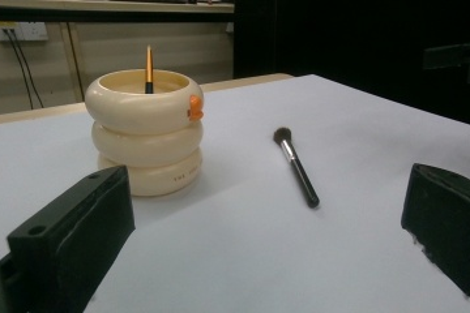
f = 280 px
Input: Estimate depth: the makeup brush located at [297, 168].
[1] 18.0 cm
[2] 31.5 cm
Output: [2]
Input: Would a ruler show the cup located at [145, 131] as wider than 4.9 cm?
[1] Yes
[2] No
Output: [1]
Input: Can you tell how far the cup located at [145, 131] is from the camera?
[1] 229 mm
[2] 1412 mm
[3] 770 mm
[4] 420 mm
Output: [1]
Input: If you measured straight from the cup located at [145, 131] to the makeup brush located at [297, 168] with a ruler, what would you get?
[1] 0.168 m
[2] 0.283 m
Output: [1]
